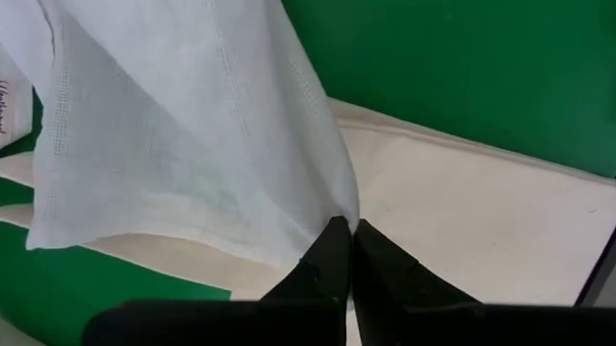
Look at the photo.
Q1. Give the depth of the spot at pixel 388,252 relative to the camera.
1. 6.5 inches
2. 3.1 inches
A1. 2. 3.1 inches

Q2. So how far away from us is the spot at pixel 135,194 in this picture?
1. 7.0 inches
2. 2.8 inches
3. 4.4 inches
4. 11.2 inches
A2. 1. 7.0 inches

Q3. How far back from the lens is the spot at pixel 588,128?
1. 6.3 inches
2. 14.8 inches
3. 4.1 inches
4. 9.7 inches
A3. 1. 6.3 inches

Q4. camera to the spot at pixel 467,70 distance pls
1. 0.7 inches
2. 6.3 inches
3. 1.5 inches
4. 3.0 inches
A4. 2. 6.3 inches

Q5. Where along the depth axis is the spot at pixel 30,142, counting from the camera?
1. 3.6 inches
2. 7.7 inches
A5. 2. 7.7 inches

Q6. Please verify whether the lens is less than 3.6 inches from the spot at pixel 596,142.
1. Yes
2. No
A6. 2. No

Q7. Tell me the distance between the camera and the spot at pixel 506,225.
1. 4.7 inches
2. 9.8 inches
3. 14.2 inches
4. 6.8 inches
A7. 4. 6.8 inches

